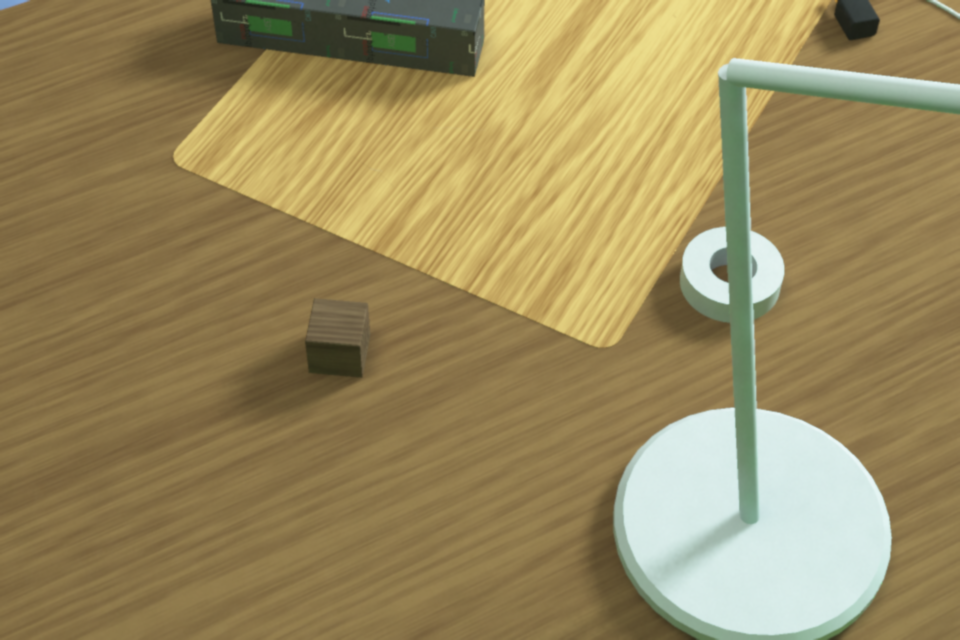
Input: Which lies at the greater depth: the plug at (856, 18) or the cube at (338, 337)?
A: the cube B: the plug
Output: B
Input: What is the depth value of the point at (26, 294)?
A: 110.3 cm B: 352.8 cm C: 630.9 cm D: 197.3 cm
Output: A
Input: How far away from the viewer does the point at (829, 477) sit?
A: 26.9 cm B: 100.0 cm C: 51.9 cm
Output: B
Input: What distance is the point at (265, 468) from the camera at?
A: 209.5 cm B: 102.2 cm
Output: B
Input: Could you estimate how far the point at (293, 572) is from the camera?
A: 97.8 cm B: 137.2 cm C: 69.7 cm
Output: A
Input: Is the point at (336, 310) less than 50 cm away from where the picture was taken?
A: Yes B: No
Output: B
